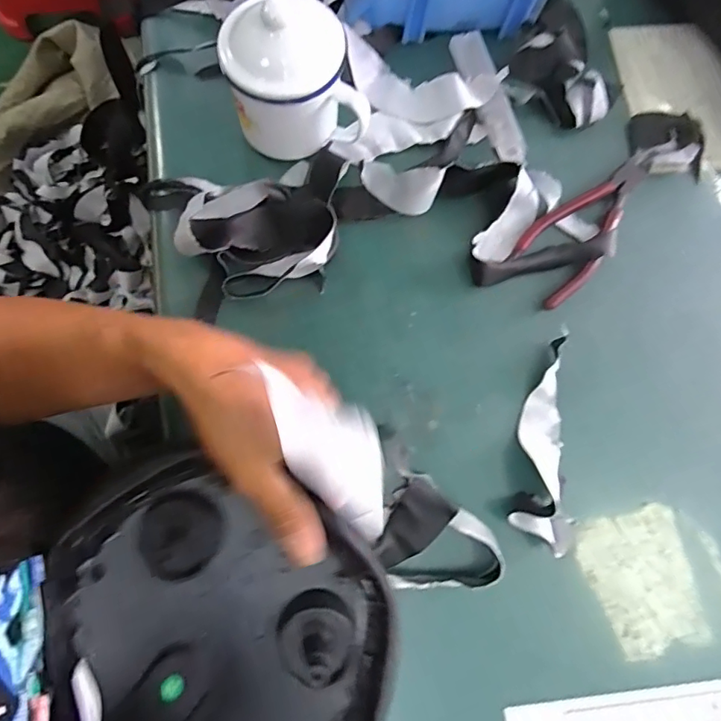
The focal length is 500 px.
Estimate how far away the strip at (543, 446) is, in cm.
33.1
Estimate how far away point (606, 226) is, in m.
0.376
